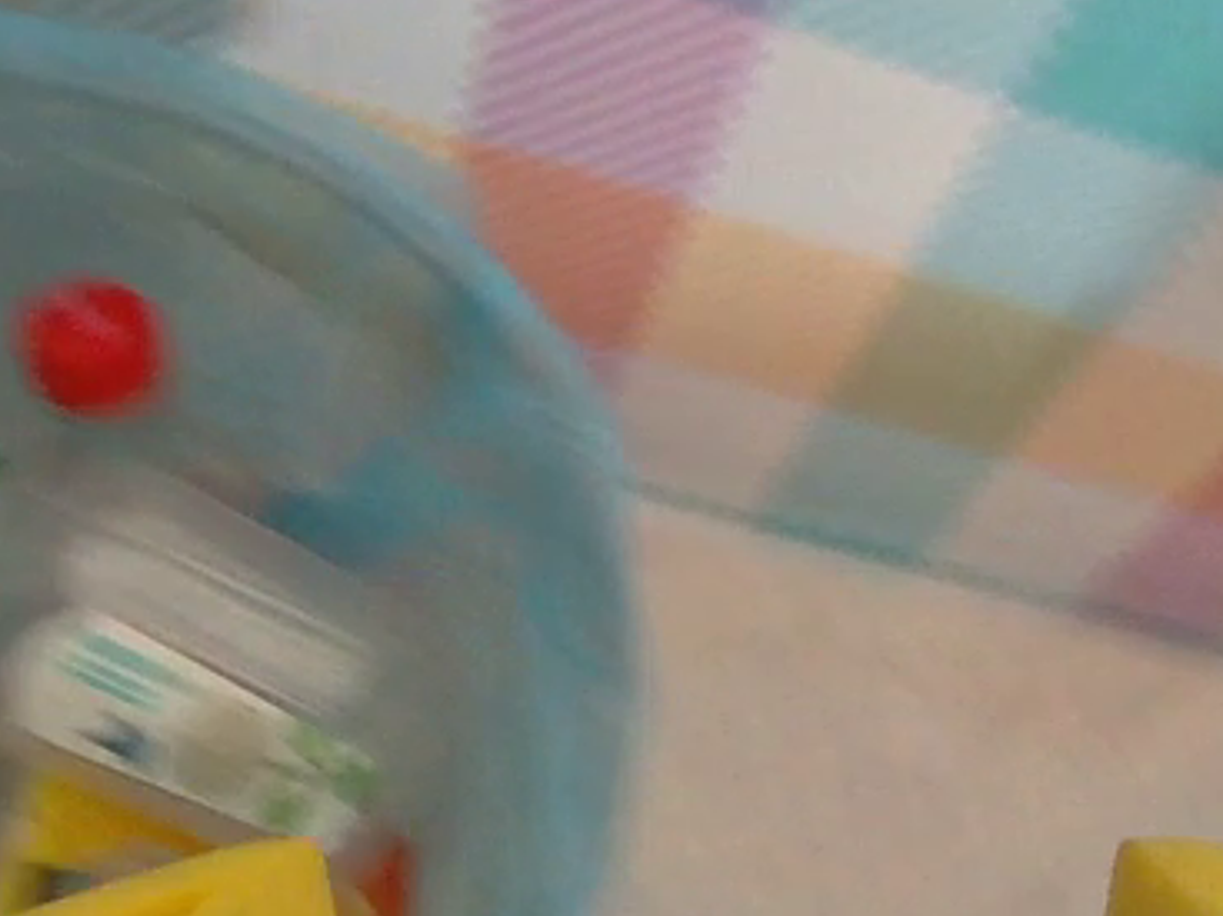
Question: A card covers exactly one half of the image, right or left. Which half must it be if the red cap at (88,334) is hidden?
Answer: left

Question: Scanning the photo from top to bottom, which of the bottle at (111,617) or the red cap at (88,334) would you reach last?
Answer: the bottle

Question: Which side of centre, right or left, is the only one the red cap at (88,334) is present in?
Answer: left

